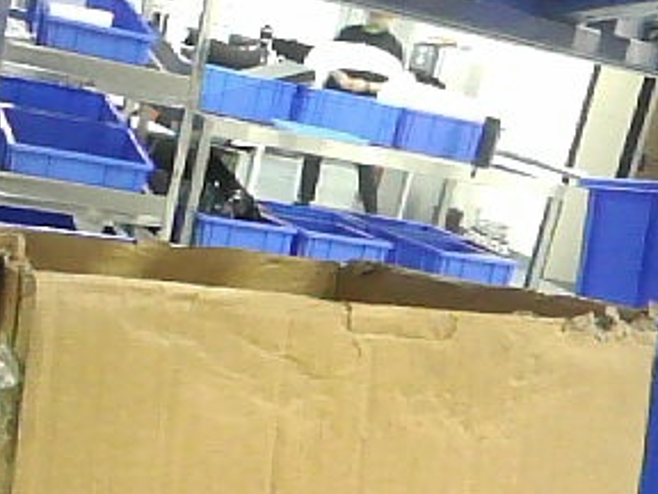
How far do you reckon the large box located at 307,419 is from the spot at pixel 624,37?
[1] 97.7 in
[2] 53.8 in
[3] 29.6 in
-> 3
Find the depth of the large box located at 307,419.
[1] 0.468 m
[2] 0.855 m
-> 1
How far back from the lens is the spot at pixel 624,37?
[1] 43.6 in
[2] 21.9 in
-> 1
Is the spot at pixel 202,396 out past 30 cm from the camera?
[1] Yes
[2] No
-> 1
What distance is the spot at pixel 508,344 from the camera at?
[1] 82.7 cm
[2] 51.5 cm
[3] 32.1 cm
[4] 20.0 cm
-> 2
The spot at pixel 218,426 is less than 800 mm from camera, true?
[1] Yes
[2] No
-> 1
